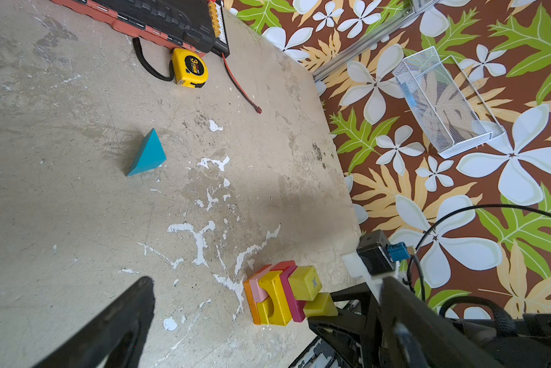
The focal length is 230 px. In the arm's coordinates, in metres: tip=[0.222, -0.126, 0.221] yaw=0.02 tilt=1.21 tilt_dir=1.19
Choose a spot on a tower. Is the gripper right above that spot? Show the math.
Tower: at (278, 296)
Spot straight below the gripper: (99, 309)
Gap right in the picture: about 0.190 m
Gap up in the picture: about 0.016 m
Picture right, in the arm's axes = (cos(yaw), sin(yaw)) = (cos(0.02), sin(0.02)) = (1.000, 0.020)
Picture up, in the arm's axes = (-sin(yaw), cos(yaw)) = (-0.020, 1.000)
Move = gap right * picture right + gap up * picture up = 0.190 * (1.000, 0.020) + 0.016 * (-0.020, 1.000) = (0.190, 0.020) m
Target = tip + move = (0.222, -0.126) + (0.190, 0.020) = (0.412, -0.106) m
Distance to move = sqrt(0.190^2 + 0.020^2) = 0.191 m
Lined up (within 0.02 m)? 0.191 >= 0.02, so no
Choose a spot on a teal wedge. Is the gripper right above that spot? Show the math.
Teal wedge: at (147, 154)
Spot straight below the gripper: (99, 309)
Gap right in the picture: about -0.010 m (measured in the arm's xy plane; from this camera angle, the point appears right of the landing spot)
Gap up in the picture: about 0.145 m
Picture right, in the arm's axes = (cos(yaw), sin(yaw)) = (cos(0.02), sin(0.02)) = (1.000, 0.020)
Picture up, in the arm's axes = (-sin(yaw), cos(yaw)) = (-0.020, 1.000)
Move = gap right * picture right + gap up * picture up = -0.010 * (1.000, 0.020) + 0.145 * (-0.020, 1.000) = (-0.013, 0.145) m
Target = tip + move = (0.222, -0.126) + (-0.013, 0.145) = (0.209, 0.019) m
Distance to move = sqrt((-0.013)^2 + 0.145^2) = 0.146 m
Lined up (within 0.02 m)? 0.146 >= 0.02, so no
